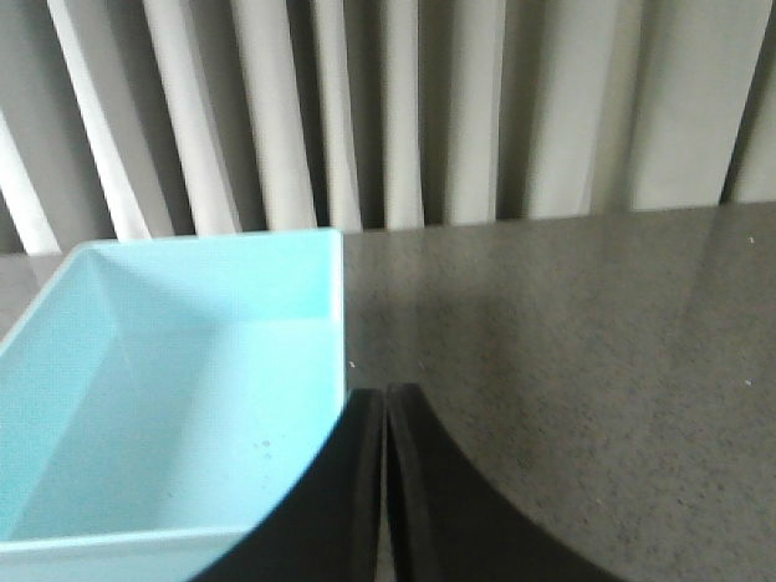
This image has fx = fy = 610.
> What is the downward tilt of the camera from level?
~33°
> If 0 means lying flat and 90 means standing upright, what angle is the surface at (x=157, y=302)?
~89°
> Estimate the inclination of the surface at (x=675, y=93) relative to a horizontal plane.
~84°
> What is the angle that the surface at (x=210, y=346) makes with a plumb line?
~89°
